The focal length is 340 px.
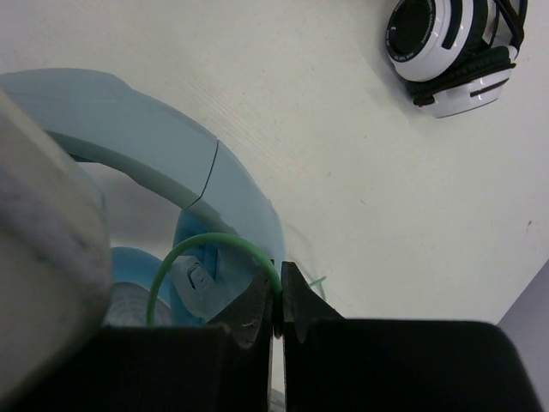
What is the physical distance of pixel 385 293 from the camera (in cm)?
48.9

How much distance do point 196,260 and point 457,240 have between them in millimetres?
474

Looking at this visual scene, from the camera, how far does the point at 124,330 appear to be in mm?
34

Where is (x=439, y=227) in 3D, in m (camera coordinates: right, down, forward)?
(0.236, 0.029, 0.492)

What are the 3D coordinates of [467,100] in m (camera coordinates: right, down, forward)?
(0.194, -0.110, 0.343)

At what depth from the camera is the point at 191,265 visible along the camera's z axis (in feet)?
0.525

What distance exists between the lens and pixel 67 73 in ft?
0.374

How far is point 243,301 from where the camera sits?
9.3 centimetres

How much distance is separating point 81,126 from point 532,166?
0.628m

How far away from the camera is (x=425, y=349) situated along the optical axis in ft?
0.106

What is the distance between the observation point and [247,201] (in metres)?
0.141

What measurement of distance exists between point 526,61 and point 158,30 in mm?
484

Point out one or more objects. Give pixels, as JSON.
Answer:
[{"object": "thin pale-green cable", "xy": [199, 243]}]

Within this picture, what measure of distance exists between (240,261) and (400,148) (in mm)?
348

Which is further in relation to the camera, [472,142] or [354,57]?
[472,142]

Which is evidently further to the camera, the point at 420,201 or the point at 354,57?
the point at 420,201

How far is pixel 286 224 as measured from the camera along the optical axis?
40.1 centimetres

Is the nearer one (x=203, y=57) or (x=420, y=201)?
(x=203, y=57)
